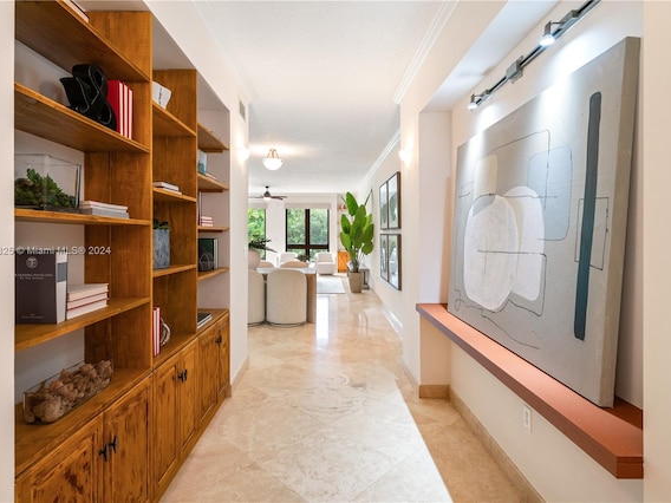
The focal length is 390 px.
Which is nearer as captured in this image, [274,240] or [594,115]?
[594,115]

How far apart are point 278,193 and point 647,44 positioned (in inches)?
462

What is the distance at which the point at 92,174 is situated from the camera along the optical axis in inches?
75.0

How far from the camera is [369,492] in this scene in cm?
203

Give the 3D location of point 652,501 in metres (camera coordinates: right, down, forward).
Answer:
(0.83, 0.66, 1.02)

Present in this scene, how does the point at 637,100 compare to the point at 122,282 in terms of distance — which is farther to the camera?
the point at 122,282

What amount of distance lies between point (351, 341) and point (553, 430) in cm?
330

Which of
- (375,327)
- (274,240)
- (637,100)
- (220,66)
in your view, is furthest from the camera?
(274,240)

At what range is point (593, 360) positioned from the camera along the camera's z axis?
139 cm

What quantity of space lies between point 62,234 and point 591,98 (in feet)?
7.42

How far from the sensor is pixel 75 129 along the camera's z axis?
58.9 inches

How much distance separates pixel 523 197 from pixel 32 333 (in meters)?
2.08

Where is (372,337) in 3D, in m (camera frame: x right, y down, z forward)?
(0.49, 1.13, 5.16)

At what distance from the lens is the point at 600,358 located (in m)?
1.36

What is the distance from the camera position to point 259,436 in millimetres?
2603

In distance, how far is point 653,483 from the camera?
40.3 inches

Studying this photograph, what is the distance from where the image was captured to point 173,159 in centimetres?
258

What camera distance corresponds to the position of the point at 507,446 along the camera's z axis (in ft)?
7.16

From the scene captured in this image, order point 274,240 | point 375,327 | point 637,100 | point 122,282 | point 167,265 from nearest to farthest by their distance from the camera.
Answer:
point 637,100
point 122,282
point 167,265
point 375,327
point 274,240

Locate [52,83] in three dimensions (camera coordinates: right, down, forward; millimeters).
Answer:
(-1237, -735, 1711)

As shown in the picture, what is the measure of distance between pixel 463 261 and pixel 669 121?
5.74ft

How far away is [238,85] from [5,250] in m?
2.76

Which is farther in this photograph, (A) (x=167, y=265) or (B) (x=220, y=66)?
(B) (x=220, y=66)
